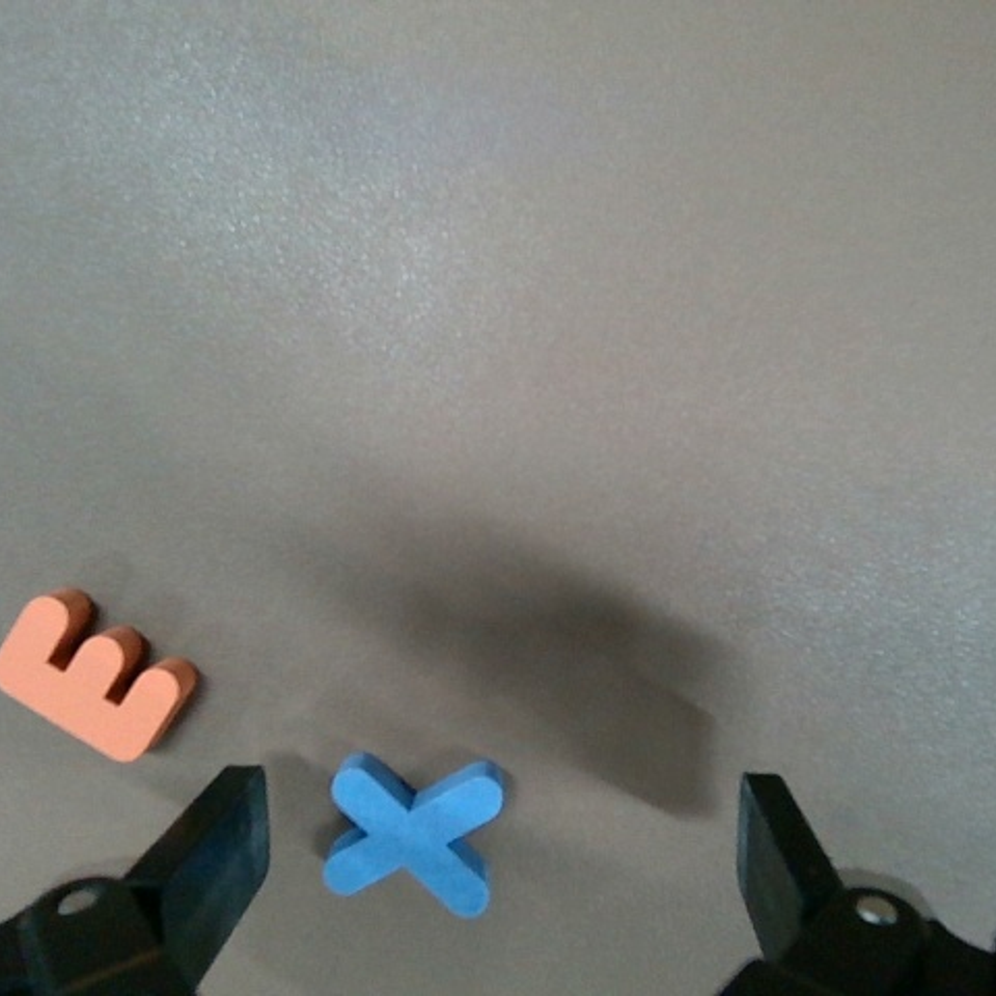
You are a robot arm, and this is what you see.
### Identify whether the orange letter is left or right of the gripper in the image.
left

### The orange letter - up or down from the tool axis in the wrist image?
up

